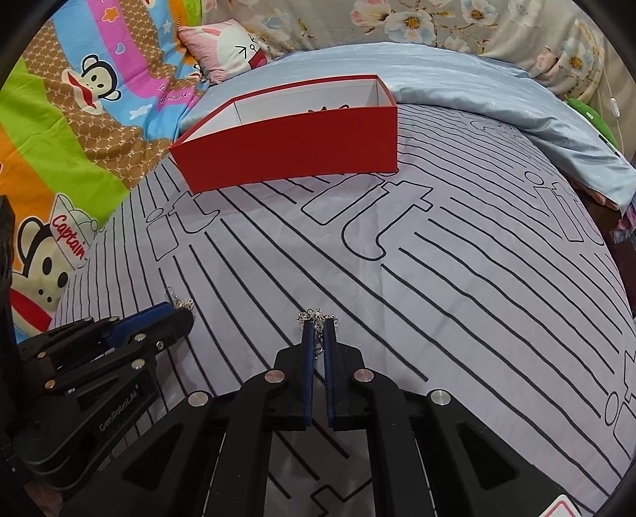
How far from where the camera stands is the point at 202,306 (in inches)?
6.26

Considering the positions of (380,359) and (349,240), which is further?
(349,240)

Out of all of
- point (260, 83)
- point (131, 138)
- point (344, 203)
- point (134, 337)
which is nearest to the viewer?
point (134, 337)

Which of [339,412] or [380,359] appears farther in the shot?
[380,359]

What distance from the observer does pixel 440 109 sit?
0.30 m

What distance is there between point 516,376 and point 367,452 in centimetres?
9.1

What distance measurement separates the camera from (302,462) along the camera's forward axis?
9.3 cm

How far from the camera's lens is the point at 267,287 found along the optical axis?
0.16 meters

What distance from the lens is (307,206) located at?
198 mm

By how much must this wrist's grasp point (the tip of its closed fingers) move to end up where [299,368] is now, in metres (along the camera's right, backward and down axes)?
(-0.009, 0.044, 0.001)

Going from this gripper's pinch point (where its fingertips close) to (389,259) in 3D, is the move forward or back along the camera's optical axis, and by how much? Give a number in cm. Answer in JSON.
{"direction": "forward", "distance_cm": 2.6}

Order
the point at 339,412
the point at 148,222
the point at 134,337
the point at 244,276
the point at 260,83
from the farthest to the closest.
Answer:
the point at 260,83
the point at 148,222
the point at 244,276
the point at 134,337
the point at 339,412

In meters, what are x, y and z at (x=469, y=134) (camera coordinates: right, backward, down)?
(0.197, -0.245, -0.175)

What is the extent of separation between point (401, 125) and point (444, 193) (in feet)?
0.49

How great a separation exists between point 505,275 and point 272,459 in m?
0.18

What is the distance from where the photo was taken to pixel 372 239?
0.548 ft

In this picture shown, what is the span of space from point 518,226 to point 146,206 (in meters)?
0.42

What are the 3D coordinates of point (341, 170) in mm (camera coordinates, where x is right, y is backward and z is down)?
(21, -216, -90)

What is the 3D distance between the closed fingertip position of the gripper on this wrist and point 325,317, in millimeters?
13

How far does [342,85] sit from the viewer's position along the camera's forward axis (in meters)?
0.28

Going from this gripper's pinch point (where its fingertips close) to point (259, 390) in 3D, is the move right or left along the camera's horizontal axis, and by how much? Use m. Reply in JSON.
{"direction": "left", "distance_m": 0.020}

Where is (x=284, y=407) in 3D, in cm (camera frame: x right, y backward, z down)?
(-1.1, -6.7, 4.3)

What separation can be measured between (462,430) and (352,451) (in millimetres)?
64

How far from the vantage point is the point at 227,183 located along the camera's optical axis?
239 mm

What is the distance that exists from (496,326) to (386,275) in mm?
77

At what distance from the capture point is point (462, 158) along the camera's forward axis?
8.27 inches

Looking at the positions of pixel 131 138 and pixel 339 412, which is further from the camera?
pixel 131 138
